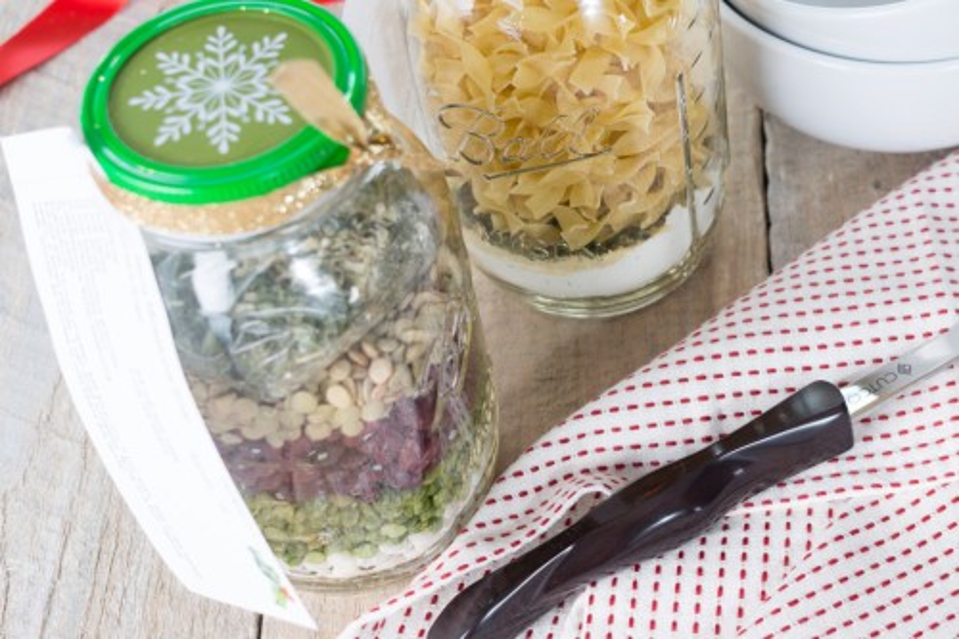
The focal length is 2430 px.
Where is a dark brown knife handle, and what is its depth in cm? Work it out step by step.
Location: (653, 513)
Edges: (430, 636), (844, 405)
Apparent size = √((844 - 430)² + (636 - 405)²) = 474 px
Actual size ≈ 13.3 cm
Depth = focal length · actual size / apparent size = 2430 · 13.3 / 474 = 68.2 cm
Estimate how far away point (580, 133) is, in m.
0.718
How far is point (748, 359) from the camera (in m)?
0.722
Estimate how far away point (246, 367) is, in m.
0.647
